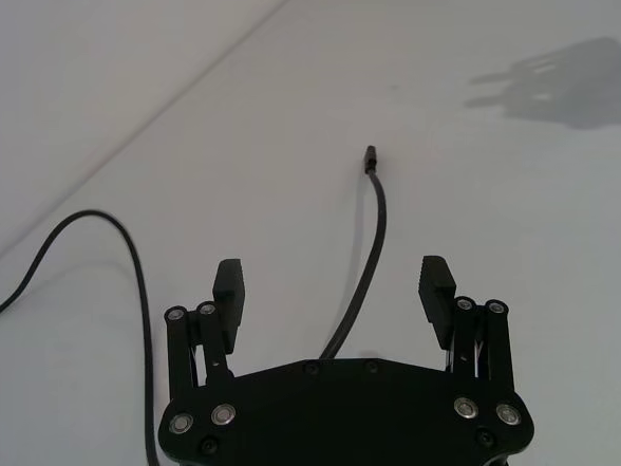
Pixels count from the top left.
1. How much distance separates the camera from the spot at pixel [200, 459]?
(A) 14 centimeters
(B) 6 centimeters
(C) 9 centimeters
C
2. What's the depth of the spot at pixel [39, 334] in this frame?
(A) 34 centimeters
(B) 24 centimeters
A
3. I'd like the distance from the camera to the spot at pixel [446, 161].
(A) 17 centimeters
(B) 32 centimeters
B
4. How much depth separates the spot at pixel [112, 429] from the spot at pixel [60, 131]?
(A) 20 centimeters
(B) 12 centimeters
A
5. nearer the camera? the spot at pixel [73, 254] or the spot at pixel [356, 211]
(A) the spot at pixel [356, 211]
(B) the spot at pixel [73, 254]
A
